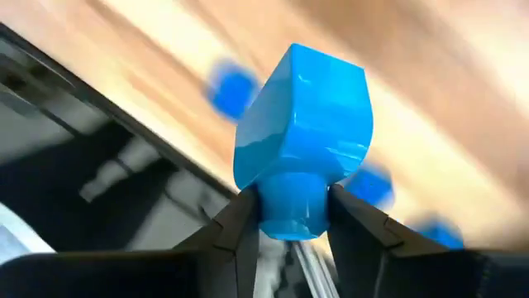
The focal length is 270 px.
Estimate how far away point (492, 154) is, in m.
0.18
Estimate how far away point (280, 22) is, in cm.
17.6
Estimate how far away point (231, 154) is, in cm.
26.0
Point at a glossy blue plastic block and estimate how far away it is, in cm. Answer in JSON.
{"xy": [306, 125], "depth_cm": 8.3}
